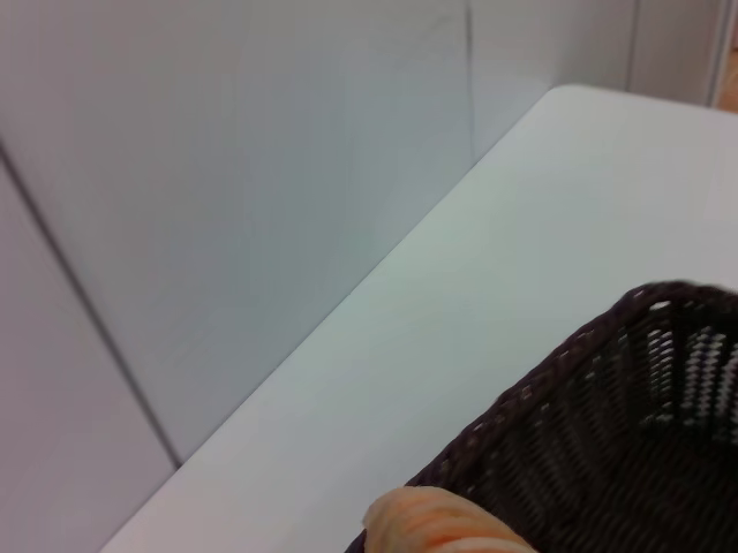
Operator: Point to a grey panelled wall. It may not be in the frame, in which case answer "absent".
Robot: 232,207
